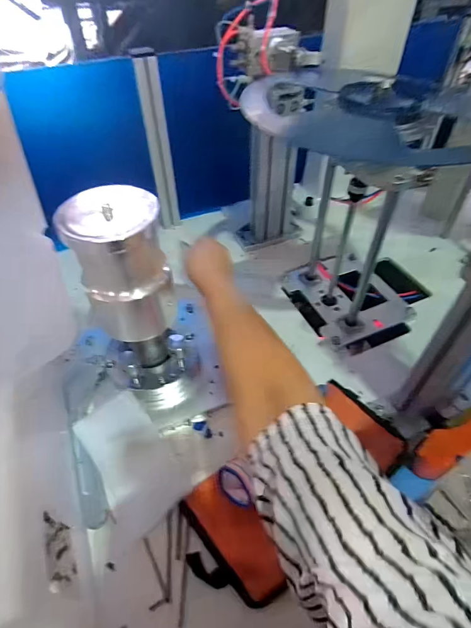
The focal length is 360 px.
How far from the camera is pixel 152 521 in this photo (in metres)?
0.442

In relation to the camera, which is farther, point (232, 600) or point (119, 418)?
point (119, 418)

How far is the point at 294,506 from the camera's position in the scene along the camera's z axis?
0.242 meters

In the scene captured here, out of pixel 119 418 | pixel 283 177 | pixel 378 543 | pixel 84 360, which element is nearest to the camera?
pixel 378 543

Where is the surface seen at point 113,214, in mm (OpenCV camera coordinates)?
(-130, -106, 384)

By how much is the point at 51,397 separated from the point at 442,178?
0.870 meters

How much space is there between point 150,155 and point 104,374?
44.4 centimetres

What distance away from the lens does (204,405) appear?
21.30 inches

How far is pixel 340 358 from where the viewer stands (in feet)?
1.945

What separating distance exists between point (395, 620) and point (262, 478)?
0.121 meters

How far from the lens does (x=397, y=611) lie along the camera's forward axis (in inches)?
6.81

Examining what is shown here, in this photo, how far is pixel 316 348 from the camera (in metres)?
0.616

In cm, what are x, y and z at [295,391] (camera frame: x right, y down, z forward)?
(5.4, 6.9, 32.3)

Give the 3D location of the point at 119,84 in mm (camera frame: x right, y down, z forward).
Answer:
(-201, -397, 623)

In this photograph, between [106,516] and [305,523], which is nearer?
[305,523]

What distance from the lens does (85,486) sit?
46.2 centimetres

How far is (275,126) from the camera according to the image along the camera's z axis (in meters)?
0.619

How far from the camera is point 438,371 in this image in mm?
432

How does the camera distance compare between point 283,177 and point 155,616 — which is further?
point 283,177

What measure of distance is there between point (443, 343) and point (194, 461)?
34.8 cm

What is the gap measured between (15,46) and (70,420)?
1.903 meters

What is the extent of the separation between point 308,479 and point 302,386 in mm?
96

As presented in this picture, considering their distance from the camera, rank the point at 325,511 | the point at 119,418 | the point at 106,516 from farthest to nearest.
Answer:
1. the point at 119,418
2. the point at 106,516
3. the point at 325,511
